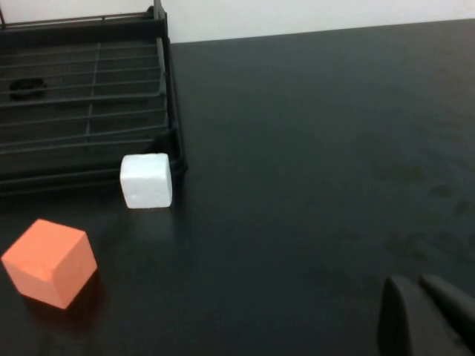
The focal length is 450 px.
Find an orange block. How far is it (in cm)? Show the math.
Position in the image: (50, 262)
Endpoints: (24, 294), (75, 229)
Size in pixels = sqrt((75 - 24)^2 + (294 - 229)^2) = 83 px
Real size: about 5.6 cm
Depth = focal length * real size / size in pixels = 450 * 5.6 / 83 = 30.4 cm
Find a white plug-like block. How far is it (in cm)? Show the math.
Position in the image: (145, 177)
Endpoints: (144, 154), (147, 208)
Size in pixels = sqrt((147 - 144)^2 + (208 - 154)^2) = 54 px
Real size: about 4.5 cm
Depth = focal length * real size / size in pixels = 450 * 4.5 / 54 = 37.5 cm
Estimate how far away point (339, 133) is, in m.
0.460
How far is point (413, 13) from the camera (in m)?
0.700
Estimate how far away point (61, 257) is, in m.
0.291
